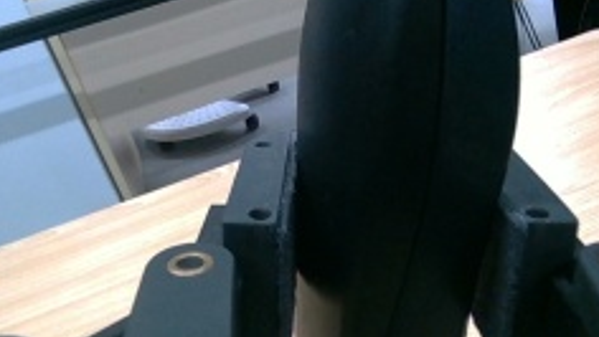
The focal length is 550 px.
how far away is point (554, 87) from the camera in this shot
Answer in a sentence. The range from the camera to point (554, 87) is 55.8 cm.
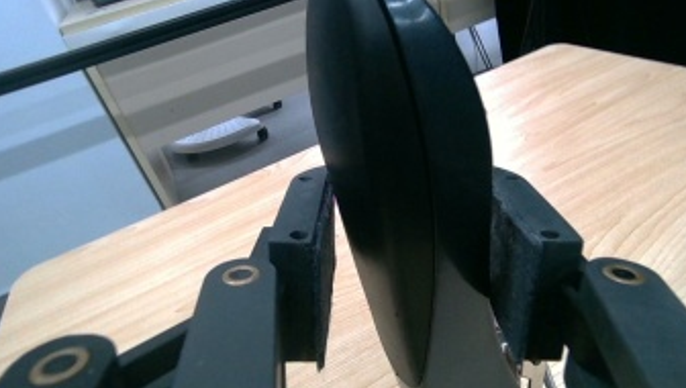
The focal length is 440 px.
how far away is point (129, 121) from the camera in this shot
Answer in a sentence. The range from the camera to point (129, 121) is 138.7 cm.
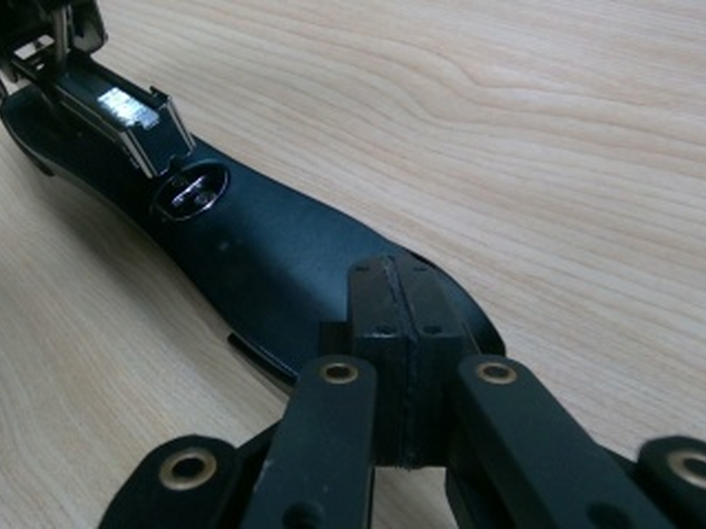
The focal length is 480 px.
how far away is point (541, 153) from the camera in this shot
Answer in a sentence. The range from the camera to point (541, 153) is 16.5 cm.
